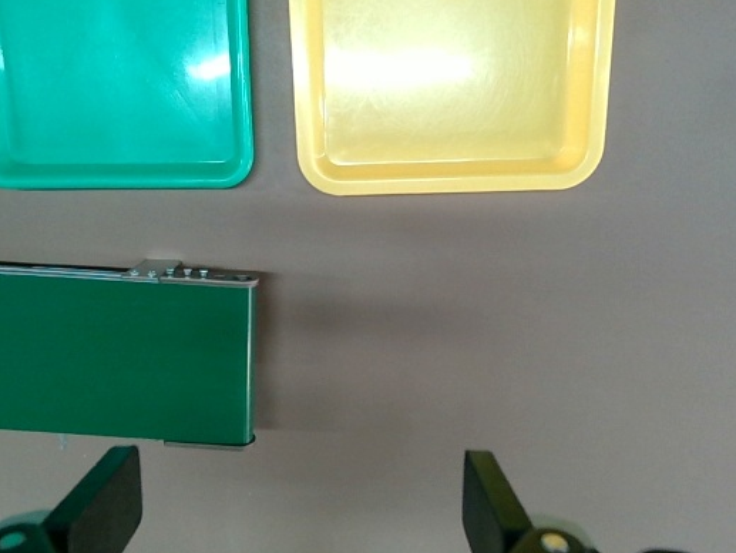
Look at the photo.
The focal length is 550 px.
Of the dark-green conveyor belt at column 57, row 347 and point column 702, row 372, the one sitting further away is point column 702, row 372.
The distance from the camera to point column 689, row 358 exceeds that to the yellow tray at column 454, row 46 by 8.4 cm.
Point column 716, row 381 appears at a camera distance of 56.9 cm.
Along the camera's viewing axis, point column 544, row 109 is 49.4 cm out.
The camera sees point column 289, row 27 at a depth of 47.2 cm.
